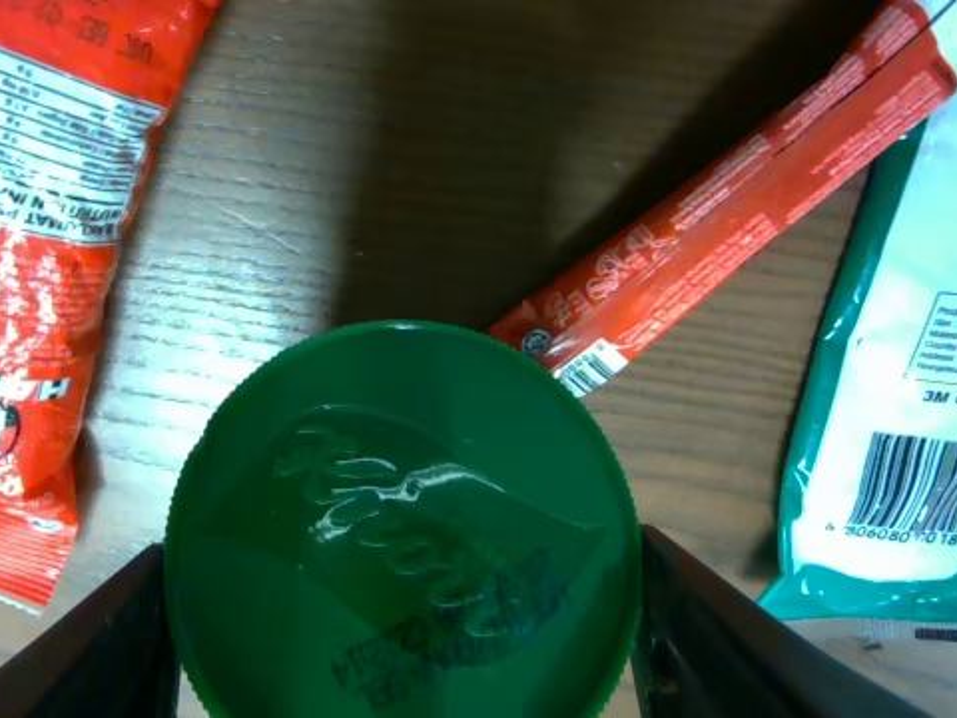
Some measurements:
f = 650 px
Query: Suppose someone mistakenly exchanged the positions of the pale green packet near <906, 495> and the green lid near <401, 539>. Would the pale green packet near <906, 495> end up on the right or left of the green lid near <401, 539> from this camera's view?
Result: left
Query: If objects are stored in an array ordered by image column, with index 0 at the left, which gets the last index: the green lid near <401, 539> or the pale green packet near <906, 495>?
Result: the pale green packet
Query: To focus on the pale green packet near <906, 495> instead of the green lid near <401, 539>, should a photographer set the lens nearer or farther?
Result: farther
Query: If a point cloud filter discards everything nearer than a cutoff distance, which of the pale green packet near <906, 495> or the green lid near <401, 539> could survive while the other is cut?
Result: the pale green packet
